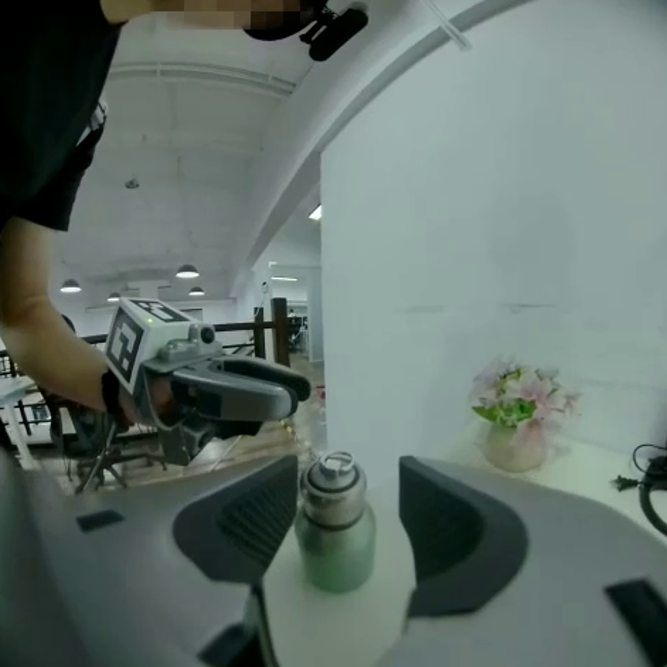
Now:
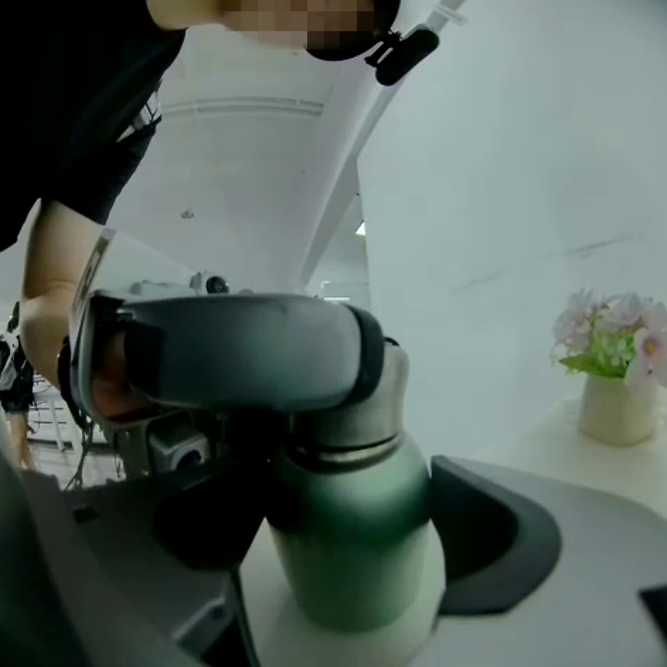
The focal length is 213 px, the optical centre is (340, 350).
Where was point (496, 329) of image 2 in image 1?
[432, 354]
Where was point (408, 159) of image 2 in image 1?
[374, 172]
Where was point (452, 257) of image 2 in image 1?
[402, 282]
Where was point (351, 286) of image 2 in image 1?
[301, 269]
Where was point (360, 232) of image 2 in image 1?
[315, 217]
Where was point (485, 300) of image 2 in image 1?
[425, 328]
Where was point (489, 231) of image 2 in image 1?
[438, 268]
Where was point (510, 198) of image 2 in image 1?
[462, 244]
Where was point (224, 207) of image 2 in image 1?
[173, 178]
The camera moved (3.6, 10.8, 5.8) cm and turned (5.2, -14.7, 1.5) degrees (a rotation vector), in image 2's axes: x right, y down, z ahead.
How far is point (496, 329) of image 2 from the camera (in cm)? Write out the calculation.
In image 1: (432, 354)
Lens distortion: too large to triangulate
Depth by eye ≈ 47.3 cm
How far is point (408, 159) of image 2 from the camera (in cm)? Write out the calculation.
In image 1: (374, 172)
Lens distortion: too large to triangulate
Depth by eye ≈ 69.9 cm
